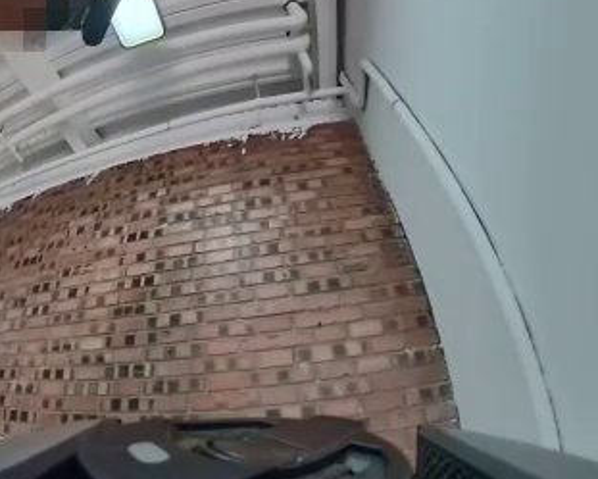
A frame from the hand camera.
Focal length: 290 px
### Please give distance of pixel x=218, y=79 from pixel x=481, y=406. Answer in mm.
1970 mm

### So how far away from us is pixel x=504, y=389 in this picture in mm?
541 mm

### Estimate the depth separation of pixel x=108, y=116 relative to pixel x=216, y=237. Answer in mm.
506 mm

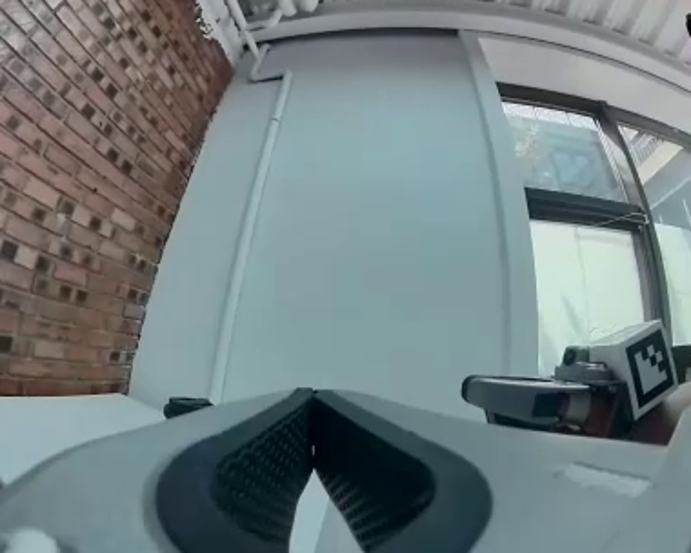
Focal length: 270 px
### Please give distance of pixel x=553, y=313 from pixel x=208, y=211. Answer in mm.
1537 mm

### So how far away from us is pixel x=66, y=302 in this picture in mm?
567 mm

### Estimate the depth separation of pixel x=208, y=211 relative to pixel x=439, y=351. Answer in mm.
211 mm

